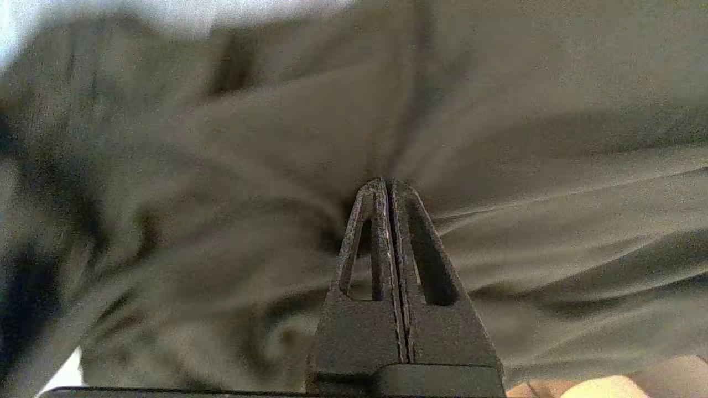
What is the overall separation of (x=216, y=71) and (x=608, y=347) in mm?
235

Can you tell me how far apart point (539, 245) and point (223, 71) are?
14.4 cm

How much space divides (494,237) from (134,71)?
14.6 cm

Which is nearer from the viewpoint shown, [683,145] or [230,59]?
[230,59]

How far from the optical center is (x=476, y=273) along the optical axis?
16.1 centimetres

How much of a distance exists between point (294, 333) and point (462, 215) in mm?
85

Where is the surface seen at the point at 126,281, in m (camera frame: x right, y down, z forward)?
(-0.085, 0.030, 0.134)

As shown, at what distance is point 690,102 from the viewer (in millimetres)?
131

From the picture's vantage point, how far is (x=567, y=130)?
134 millimetres

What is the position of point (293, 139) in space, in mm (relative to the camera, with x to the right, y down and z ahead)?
(-20, -21, 117)

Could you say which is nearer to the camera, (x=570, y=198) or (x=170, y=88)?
(x=170, y=88)

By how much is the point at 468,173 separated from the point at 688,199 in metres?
0.101

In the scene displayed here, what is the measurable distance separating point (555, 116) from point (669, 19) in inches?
1.73

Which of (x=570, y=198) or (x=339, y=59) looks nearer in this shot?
(x=339, y=59)

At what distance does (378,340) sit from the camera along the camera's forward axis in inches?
2.89

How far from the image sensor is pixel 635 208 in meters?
0.154

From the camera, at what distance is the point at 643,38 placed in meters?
0.119

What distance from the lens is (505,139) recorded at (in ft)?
0.439

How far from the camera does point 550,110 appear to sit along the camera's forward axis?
129 mm

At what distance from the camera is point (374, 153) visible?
0.416ft

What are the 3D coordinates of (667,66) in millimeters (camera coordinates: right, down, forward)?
(109, -48, 124)
